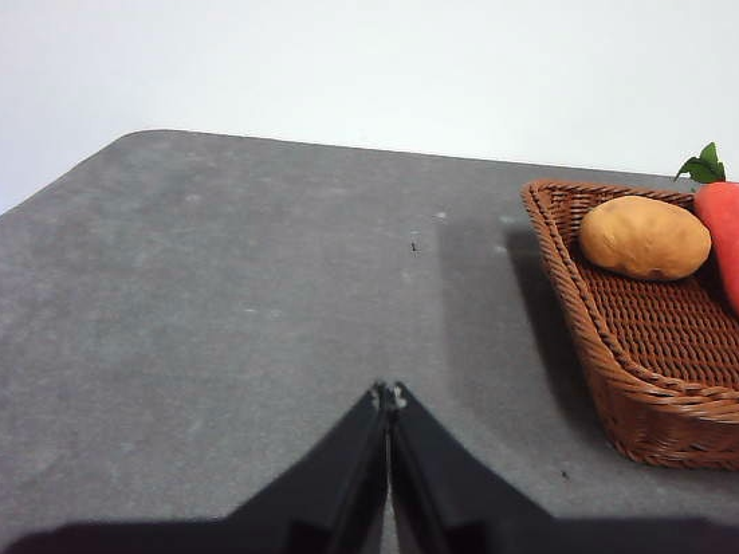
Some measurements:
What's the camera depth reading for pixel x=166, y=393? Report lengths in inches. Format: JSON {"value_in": 12.9}
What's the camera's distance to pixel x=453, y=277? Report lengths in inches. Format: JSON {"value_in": 18.5}
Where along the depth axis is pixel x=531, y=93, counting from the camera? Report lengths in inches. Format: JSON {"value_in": 28.3}
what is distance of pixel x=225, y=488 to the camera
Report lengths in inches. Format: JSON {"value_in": 10.8}
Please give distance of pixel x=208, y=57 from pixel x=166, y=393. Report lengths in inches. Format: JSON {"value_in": 19.7}
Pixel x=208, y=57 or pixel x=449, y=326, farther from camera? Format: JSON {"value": "pixel x=208, y=57"}
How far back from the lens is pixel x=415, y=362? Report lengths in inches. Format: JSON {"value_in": 14.6}
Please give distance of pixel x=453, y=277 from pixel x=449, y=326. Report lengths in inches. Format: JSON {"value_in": 2.8}
